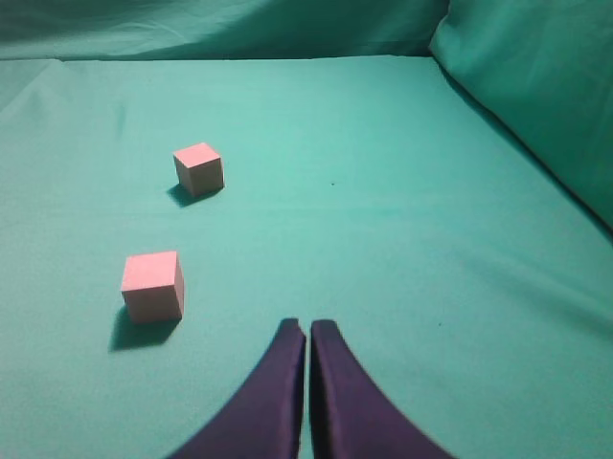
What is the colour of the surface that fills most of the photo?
The surface is green with a bluish tint.
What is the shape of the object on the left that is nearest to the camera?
The object is shaped like a cube.
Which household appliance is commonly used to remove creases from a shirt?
A clothes iron
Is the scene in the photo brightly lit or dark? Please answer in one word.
Bright
How far does the camera sit from the spot at [419, 153], in centimeters? Tell me briefly.
About 44.1 centimetres.
